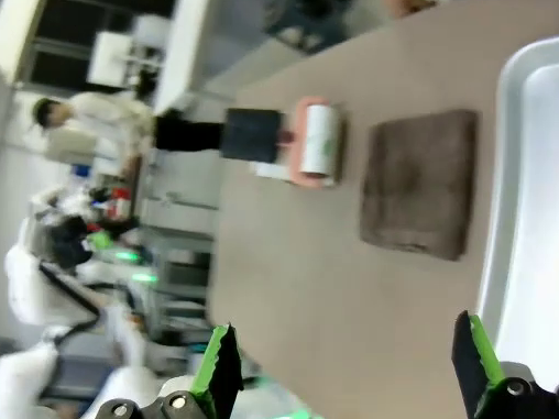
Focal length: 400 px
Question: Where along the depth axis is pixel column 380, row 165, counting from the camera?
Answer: 493 mm.

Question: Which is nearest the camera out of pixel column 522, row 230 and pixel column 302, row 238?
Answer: Pixel column 522, row 230.

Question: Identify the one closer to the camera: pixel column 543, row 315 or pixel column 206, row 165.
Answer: Pixel column 543, row 315.

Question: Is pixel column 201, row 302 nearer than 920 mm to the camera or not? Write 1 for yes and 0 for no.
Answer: 0

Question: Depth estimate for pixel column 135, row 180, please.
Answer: 2068 mm.

